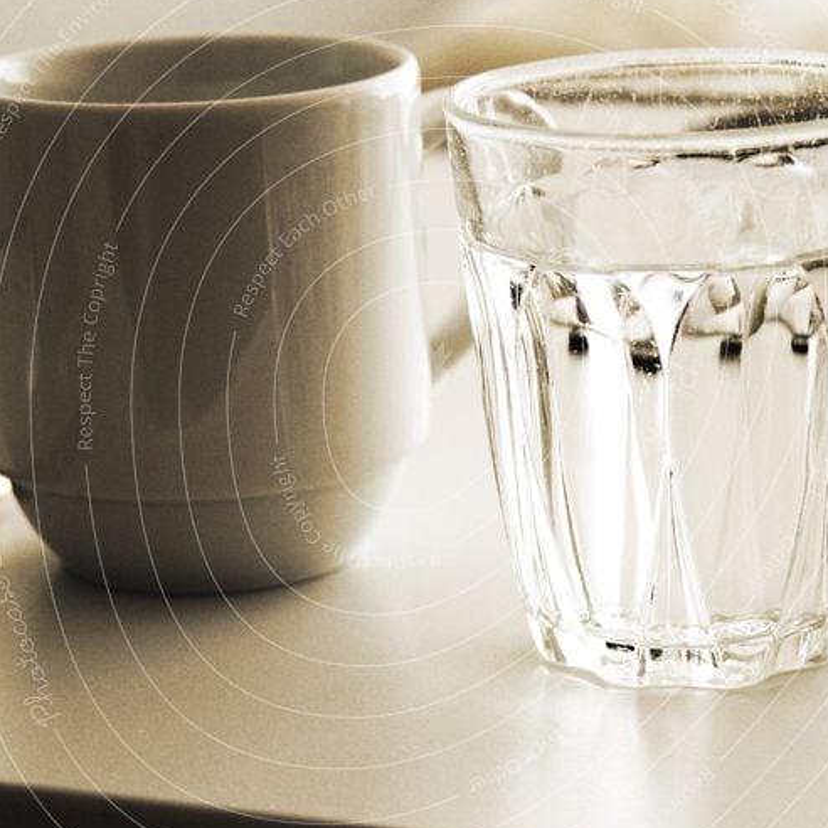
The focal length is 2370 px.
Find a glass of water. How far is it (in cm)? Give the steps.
Pixel: (689, 344)
Endpoints: (684, 56), (694, 682)
Size in the image = sqrt((694 - 684)^2 + (682 - 56)^2) = 626 px
Real size: about 9.8 cm
Depth = focal length * real size / size in the image = 2370 * 9.8 / 626 = 37.1 cm
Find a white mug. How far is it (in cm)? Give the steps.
Pixel: (199, 302)
Endpoints: (179, 39), (219, 589)
Size in the image = sqrt((219 - 179)^2 + (589 - 39)^2) = 551 px
Real size: about 9.0 cm
Depth = focal length * real size / size in the image = 2370 * 9.0 / 551 = 38.7 cm
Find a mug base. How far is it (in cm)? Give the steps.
Pixel: (206, 536)
Endpoints: (47, 542), (371, 525)
Size in the image = sqrt((371 - 47)^2 + (542 - 525)^2) = 324 px
Real size: about 5.4 cm
Depth = focal length * real size / size in the image = 2370 * 5.4 / 324 = 39.5 cm
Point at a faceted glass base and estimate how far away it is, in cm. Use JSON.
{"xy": [704, 655], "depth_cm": 37.3}
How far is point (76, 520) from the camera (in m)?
0.397
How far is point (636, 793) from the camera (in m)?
0.350
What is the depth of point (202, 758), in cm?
36.3
